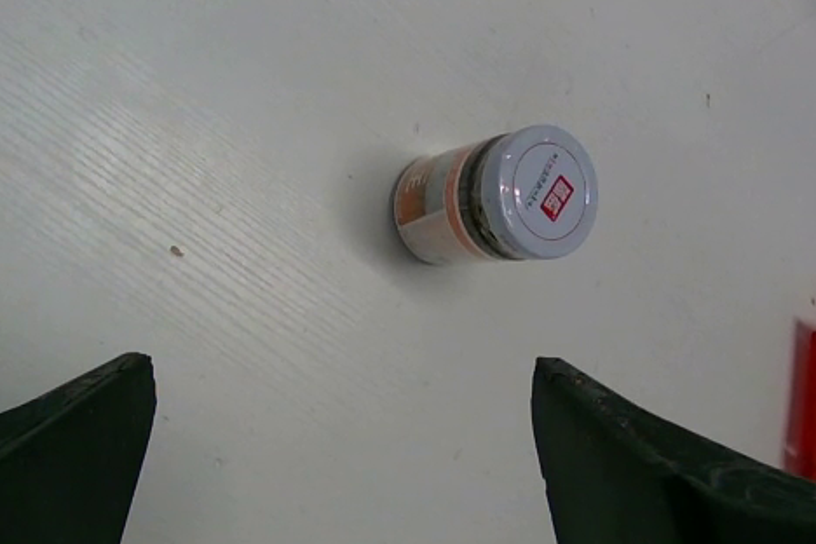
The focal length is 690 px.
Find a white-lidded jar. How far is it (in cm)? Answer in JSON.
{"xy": [510, 196], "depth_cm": 29.8}
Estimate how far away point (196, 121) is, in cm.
32.8
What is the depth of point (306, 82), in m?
0.354
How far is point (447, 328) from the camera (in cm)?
39.6
